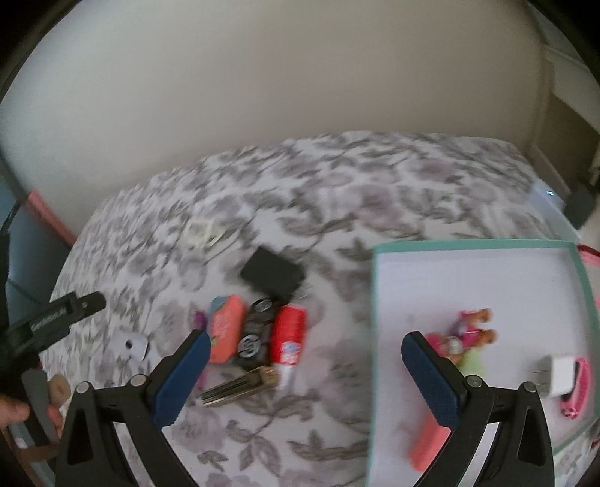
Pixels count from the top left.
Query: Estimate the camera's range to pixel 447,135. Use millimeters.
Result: 321 millimeters
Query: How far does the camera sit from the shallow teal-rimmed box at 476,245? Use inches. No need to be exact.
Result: 7 inches
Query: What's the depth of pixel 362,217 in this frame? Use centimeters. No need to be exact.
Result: 26 centimeters
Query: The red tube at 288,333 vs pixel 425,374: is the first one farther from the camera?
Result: yes
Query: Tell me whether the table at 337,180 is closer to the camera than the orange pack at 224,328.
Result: no
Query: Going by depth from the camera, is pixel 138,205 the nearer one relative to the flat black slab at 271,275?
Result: no
